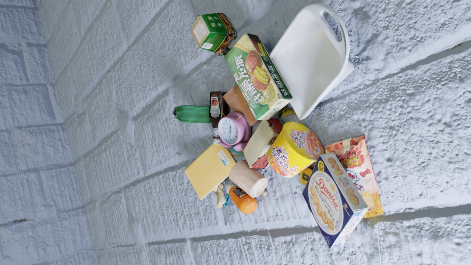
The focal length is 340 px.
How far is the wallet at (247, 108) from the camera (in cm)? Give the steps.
Edge pixels: (234, 86), (255, 122)
True size ≈ 13.5 cm
Size in the image = √((255 - 234)² + (122 - 86)²) = 42 px
Distance from the camera = focal length · true size / size in the image = 340 · 13.5 / 42 = 109.3 cm
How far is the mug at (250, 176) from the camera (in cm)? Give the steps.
Edge pixels: (233, 166), (266, 194)
True size ≈ 14.6 cm
Size in the image = √((266 - 233)² + (194 - 166)²) = 43 px
Distance from the camera = focal length · true size / size in the image = 340 · 14.6 / 43 = 115.4 cm
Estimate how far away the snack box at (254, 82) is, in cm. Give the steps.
Edge pixels: (237, 41), (277, 112)
True size ≈ 24.3 cm
Size in the image = √((277 - 237)² + (112 - 41)²) = 81 px
Distance from the camera = focal length · true size / size in the image = 340 · 24.3 / 81 = 102.0 cm
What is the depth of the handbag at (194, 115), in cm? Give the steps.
Edge pixels: (173, 113), (209, 114)
True size ≈ 13.8 cm
Size in the image = √((209 - 173)² + (114 - 113)²) = 36 px
Distance from the camera = focal length · true size / size in the image = 340 · 13.8 / 36 = 130.3 cm
